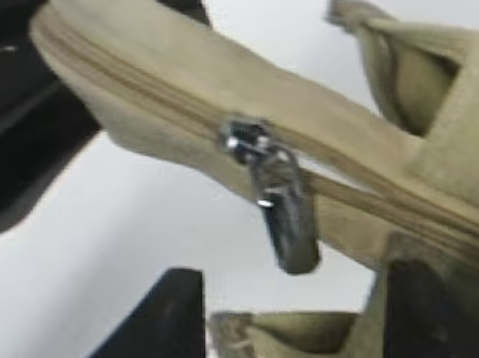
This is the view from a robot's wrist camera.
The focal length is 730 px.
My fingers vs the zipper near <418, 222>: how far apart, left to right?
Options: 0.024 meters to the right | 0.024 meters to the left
0.024 meters to the right
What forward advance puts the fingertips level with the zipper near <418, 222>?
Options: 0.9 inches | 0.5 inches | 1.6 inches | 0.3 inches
0.9 inches
